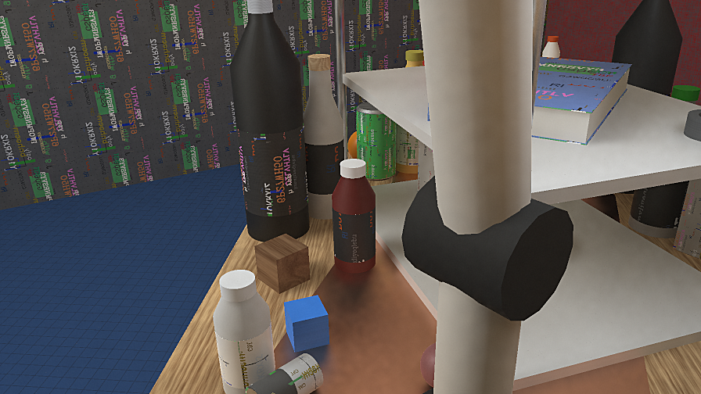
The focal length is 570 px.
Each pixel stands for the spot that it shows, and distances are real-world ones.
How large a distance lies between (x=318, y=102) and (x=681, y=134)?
432 millimetres

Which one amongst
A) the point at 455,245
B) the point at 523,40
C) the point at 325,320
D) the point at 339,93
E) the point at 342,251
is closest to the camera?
the point at 523,40

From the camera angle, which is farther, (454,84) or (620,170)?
(620,170)

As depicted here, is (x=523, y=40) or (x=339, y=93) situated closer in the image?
(x=523, y=40)

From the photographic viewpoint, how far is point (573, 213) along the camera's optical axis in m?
0.801

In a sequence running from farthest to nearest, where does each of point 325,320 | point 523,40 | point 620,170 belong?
1. point 325,320
2. point 620,170
3. point 523,40

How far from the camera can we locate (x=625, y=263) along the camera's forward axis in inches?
26.75

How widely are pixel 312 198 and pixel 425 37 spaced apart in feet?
1.783

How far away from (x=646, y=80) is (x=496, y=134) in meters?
0.639

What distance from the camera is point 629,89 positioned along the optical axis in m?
0.698

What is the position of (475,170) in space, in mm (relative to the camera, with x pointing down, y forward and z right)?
(-15, 309, 68)

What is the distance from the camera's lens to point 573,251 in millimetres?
707

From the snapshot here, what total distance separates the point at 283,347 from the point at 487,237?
314mm

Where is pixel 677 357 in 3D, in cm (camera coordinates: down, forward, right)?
(15.5, 54.6, 31.5)

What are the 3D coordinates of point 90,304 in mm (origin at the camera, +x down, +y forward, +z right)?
(402, 2119, -972)

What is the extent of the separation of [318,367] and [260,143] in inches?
12.31

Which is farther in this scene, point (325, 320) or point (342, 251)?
point (342, 251)

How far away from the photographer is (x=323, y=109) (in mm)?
771

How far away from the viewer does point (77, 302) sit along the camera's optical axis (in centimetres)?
213.5

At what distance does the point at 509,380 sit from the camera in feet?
1.279

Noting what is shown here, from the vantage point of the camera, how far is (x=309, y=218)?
835 millimetres

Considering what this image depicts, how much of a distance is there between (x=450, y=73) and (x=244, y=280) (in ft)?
0.896

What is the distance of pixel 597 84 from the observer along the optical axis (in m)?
0.600
